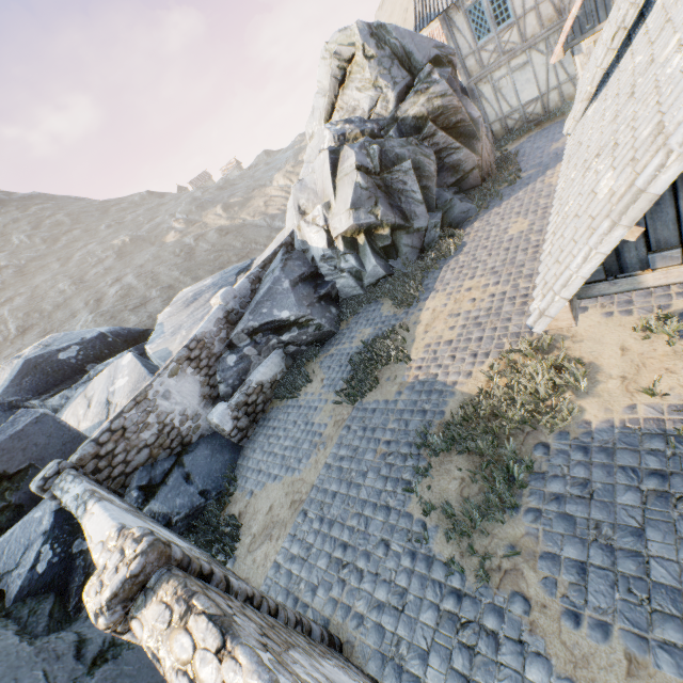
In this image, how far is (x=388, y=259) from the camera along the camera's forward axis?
12117mm

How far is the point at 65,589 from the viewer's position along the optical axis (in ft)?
23.9

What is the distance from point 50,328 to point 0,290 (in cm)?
2378

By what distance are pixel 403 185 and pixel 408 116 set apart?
2975mm

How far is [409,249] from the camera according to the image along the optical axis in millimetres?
11969

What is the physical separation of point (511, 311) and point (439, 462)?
3828 millimetres

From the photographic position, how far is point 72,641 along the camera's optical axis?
5773 mm

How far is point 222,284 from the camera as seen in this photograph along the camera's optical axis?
17297 millimetres

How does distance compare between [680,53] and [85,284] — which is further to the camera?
[85,284]

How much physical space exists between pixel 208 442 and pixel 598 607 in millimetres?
8980

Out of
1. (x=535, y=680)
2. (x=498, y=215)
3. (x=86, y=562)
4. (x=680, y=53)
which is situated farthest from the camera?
(x=498, y=215)

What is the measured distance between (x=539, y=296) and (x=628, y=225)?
88 centimetres

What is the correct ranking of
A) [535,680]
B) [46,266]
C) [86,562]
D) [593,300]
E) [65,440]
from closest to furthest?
[535,680] → [593,300] → [86,562] → [65,440] → [46,266]

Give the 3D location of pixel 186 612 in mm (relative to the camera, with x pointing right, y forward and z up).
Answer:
(-1201, 2641, -2092)

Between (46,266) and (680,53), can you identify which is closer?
(680,53)

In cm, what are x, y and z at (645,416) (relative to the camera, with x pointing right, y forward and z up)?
(405, 455, -100)

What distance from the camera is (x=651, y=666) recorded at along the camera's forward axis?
3.09m

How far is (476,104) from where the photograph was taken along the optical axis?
625 inches

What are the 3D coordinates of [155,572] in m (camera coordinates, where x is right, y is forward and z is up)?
(-1.72, 3.15, -2.13)

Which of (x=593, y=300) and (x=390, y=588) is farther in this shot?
(x=593, y=300)

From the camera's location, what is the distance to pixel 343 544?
18.9 ft

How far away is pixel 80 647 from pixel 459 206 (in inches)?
586

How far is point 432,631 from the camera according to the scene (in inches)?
165
